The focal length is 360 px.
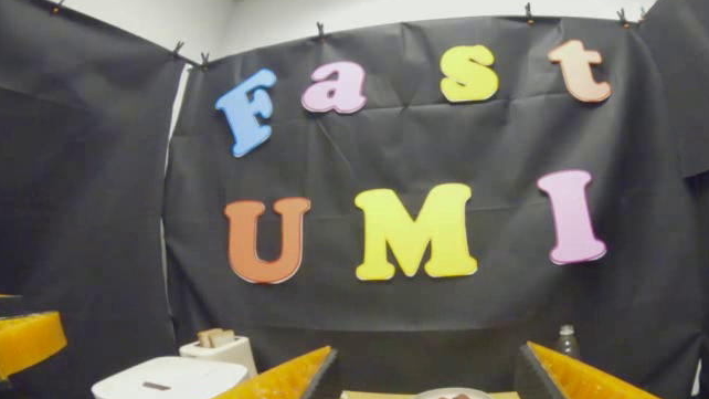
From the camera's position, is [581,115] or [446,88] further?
[446,88]

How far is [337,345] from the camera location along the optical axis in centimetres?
98.9

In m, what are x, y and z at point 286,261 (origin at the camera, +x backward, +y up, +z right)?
(-1.076, -0.213, -0.215)

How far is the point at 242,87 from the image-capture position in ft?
4.22

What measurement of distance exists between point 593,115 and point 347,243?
3.078ft

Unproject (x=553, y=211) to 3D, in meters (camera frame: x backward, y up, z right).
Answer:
(-0.907, -0.037, 0.569)

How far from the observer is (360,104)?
47.45 inches

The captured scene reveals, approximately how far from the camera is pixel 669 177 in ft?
2.58

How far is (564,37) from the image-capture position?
3.505ft

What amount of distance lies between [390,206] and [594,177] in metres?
0.64

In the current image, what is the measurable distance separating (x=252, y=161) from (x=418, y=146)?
0.56 m

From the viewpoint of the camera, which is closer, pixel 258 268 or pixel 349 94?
pixel 258 268

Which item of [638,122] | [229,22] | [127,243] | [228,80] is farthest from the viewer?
[229,22]

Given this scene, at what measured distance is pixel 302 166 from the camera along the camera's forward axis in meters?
1.18

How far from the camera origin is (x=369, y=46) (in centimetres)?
129.0

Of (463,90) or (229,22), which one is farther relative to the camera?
(229,22)

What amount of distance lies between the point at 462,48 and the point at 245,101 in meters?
0.84

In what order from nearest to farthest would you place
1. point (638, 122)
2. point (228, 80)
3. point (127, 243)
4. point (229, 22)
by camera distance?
point (638, 122), point (127, 243), point (228, 80), point (229, 22)

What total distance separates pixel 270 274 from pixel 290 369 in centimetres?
97.8

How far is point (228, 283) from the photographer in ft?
3.43

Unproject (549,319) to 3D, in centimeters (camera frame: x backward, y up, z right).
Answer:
(-83.3, -38.7, 53.3)

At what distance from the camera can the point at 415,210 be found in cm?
106.5

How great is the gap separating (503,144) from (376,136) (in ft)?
1.36
